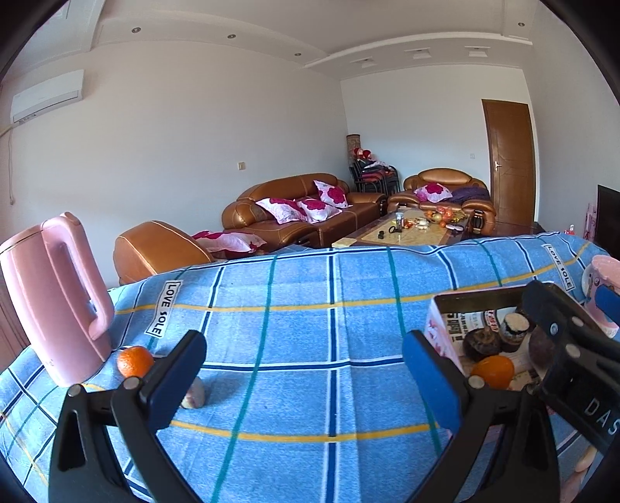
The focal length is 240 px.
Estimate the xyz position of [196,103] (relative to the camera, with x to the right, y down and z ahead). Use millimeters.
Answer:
(-1134, -1724, 1905)

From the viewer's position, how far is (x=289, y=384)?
0.200 metres

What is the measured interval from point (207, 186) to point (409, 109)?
3564 mm

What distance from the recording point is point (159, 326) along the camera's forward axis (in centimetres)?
27.8

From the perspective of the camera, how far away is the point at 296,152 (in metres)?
3.120

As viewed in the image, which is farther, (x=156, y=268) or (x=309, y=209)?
(x=309, y=209)

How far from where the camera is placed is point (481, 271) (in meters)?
0.256

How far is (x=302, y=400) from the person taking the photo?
0.181 m

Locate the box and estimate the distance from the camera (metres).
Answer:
(436,332), 0.187 metres

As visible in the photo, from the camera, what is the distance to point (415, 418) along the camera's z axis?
0.468ft

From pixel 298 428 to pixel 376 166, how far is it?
3982 millimetres

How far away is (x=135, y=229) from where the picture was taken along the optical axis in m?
1.013

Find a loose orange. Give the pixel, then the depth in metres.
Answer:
(135, 360), 0.198 metres

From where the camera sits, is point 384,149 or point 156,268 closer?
point 156,268

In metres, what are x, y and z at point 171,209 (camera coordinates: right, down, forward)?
(-1.269, -0.535, 1.986)

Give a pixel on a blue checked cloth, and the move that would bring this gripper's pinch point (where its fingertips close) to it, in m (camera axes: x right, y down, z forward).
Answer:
(293, 332), offset (-0.010, 0.041, 0.128)

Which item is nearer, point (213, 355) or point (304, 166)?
point (213, 355)

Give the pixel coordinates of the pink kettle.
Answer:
[54, 294]

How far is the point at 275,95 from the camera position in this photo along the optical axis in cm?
265.6

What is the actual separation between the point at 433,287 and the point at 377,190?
3.704 meters

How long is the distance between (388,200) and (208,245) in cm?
274.3
